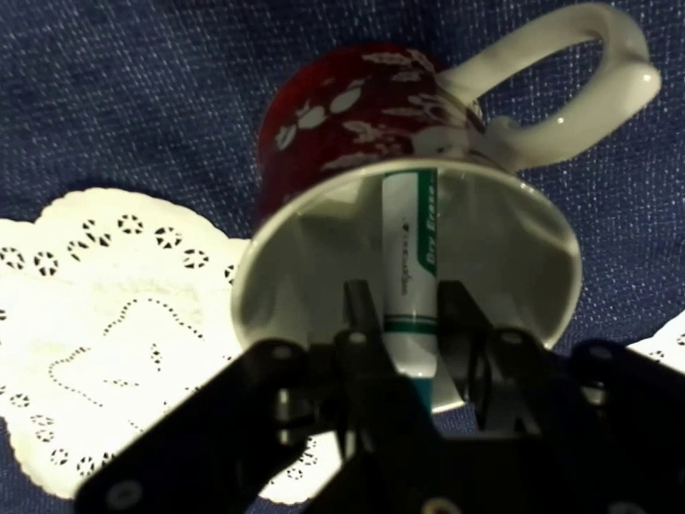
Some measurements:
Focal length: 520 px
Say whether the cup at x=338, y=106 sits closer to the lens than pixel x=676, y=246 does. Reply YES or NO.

YES

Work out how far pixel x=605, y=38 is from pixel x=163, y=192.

around 16.4 centimeters

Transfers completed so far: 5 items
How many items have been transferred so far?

So far, 5 items have been transferred.

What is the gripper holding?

A white and green dry erase marker.

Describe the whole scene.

A red and white patterned mug lies on dark blue cloth with its white handle toward the upper right. A black gripper reaches in from the bottom with a dry erase marker at the mug's opening. White lacy doilies lie on the cloth on both sides.

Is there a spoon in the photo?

No, there is no spoon in view.

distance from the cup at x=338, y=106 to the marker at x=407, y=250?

around 4.8 centimeters

